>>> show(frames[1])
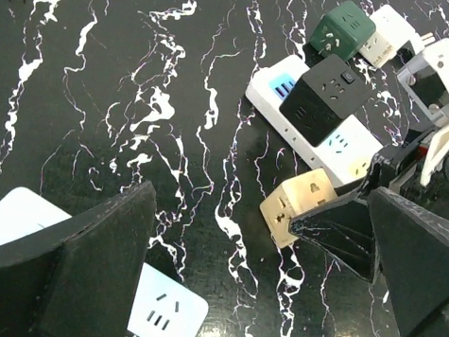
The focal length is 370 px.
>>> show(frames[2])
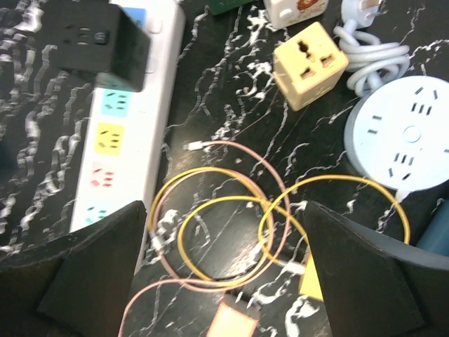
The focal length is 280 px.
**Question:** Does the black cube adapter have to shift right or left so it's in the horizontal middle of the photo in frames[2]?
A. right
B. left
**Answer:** A

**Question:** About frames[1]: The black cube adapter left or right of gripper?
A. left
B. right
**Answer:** B

